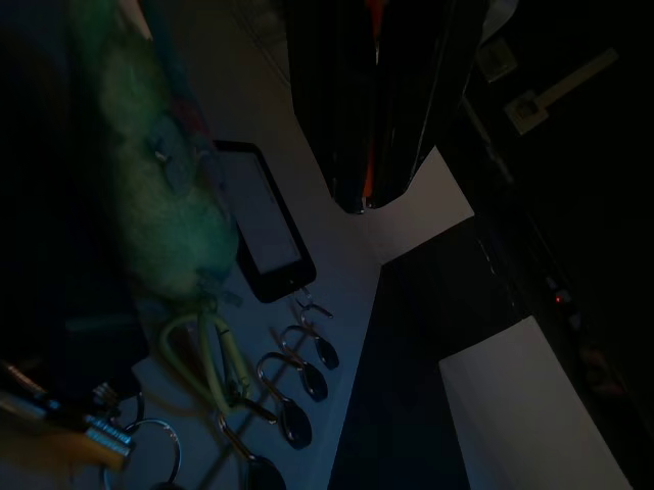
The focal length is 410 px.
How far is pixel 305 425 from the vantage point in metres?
0.181

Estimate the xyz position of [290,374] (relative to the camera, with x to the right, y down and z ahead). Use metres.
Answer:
(-0.018, 0.061, 0.202)

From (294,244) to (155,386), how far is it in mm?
209

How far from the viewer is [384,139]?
0.255ft

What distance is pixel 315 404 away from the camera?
209mm

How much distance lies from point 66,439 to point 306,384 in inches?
5.41

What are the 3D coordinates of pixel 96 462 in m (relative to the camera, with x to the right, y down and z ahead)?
(-0.050, 0.046, 0.087)

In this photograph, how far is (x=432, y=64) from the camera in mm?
66

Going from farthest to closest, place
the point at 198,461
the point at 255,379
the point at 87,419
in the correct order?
the point at 255,379 → the point at 198,461 → the point at 87,419

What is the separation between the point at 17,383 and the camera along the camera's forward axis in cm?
7.5

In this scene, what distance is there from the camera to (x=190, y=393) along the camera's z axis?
12.9cm

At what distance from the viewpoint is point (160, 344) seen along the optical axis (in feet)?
0.392

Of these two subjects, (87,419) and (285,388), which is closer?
(87,419)

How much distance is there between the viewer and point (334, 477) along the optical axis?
0.632ft

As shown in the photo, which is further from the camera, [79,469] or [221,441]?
[221,441]

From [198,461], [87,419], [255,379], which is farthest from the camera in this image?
[255,379]

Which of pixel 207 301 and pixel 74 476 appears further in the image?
pixel 207 301

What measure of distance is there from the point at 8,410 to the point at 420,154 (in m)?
0.093

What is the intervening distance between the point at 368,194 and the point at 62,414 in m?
0.077

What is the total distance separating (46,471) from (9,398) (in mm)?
21

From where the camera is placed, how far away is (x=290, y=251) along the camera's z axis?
0.302 metres

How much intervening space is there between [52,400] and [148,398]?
0.038 meters

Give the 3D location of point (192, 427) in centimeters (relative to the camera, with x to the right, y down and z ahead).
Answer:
(-4.2, 5.4, 12.4)
